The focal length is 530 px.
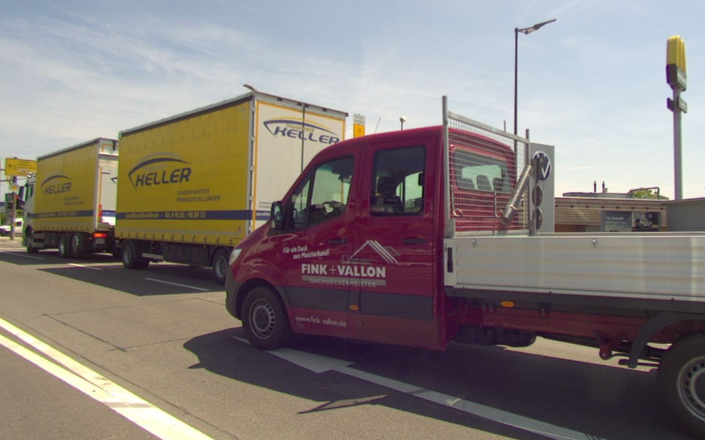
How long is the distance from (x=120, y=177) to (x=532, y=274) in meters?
15.0

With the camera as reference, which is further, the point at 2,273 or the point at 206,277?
the point at 2,273

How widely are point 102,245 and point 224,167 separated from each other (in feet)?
27.8

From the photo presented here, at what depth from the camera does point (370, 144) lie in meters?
5.15

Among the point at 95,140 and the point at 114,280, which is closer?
the point at 114,280

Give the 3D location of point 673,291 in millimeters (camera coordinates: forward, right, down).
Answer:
(3356, 2121, 460)

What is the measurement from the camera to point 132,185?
15727 mm

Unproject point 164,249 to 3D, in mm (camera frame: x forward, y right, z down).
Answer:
(15892, -5378, 807)

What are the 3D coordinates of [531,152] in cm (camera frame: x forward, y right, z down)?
(483, 167, -61)

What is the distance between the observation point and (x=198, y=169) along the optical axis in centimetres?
1274

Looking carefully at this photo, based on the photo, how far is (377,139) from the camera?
5.10 m

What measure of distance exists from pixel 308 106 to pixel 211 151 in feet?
8.04

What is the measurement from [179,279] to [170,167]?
8.94 ft

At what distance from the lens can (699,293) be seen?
3273mm

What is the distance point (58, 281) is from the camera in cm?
1302

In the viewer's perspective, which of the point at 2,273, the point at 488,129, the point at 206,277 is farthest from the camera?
the point at 2,273

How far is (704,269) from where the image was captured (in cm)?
325

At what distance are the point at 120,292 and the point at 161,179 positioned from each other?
3987 mm

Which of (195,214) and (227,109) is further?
(195,214)

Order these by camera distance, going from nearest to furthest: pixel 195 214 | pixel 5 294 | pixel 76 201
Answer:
pixel 5 294
pixel 195 214
pixel 76 201

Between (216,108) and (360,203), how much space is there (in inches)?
297

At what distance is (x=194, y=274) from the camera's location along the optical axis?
15.0 m

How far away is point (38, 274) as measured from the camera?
1475cm
